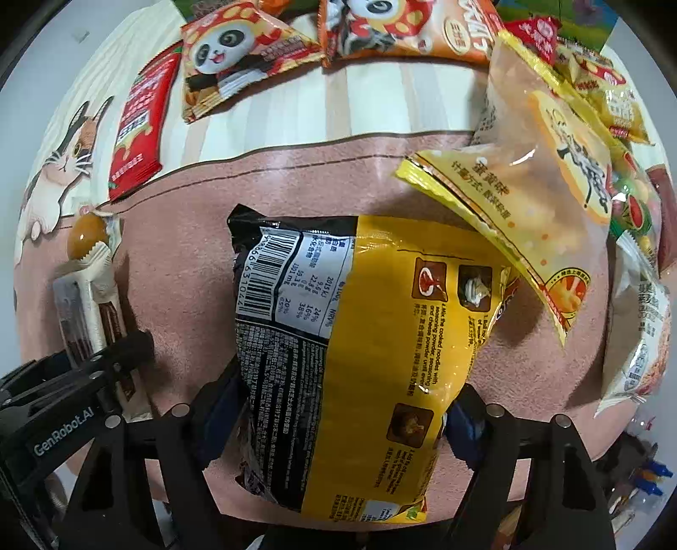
| 3D dist the spot at pixel (x=373, y=488) to the spot at pixel (x=413, y=303) | 2.7 inches. |
| the spot at pixel (x=385, y=416) to the spot at pixel (x=376, y=446) dist | 0.5 inches. |
| shallower of the spot at pixel (x=184, y=144) and the spot at pixel (x=413, y=303) | The spot at pixel (x=413, y=303). |
| camera range to the spot at pixel (x=373, y=488) | 2.8 inches. |
| distance camera to the spot at pixel (x=357, y=474) | 2.9 inches. |
| camera range to the spot at pixel (x=385, y=416) | 3.0 inches. |
| estimated depth of the spot at pixel (x=376, y=446) | 3.0 inches. |
| the spot at pixel (x=404, y=388) depth from viewpoint | 3.0 inches. |
